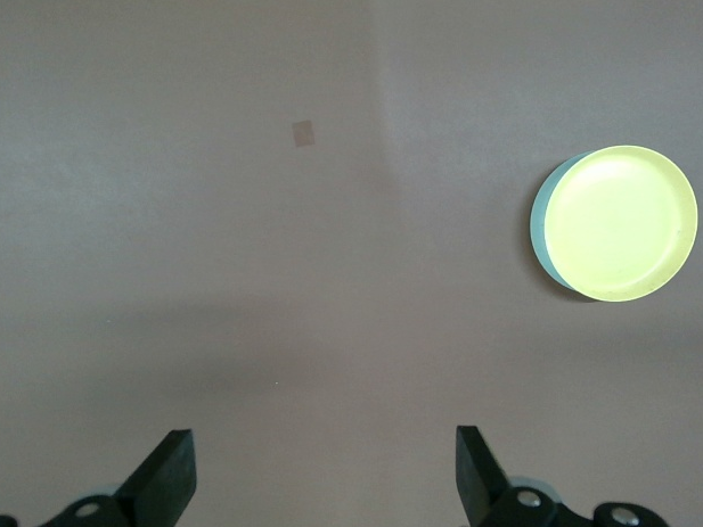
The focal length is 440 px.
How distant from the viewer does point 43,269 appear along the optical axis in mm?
554

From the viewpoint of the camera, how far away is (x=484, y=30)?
525 mm

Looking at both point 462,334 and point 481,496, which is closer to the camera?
point 481,496

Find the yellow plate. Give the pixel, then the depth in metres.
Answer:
[622, 223], 0.537 metres

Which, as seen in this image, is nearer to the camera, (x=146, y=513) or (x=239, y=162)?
(x=146, y=513)

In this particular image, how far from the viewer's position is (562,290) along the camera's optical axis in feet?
1.839

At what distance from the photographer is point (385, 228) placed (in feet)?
1.804

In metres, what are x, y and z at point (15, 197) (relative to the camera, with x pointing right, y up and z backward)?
(-0.414, 0.081, -0.544)

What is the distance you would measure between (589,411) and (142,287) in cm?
60.3

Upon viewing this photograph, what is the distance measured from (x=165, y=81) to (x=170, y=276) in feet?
0.773

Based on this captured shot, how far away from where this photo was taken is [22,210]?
1.791ft

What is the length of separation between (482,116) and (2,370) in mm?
688

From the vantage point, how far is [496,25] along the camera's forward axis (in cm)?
52.4

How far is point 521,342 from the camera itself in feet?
1.859

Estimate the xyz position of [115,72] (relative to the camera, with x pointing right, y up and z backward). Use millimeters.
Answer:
(-282, 229, -529)

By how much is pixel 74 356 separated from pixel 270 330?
0.256m

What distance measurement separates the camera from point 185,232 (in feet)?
1.802

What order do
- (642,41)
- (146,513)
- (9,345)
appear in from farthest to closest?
(9,345)
(642,41)
(146,513)
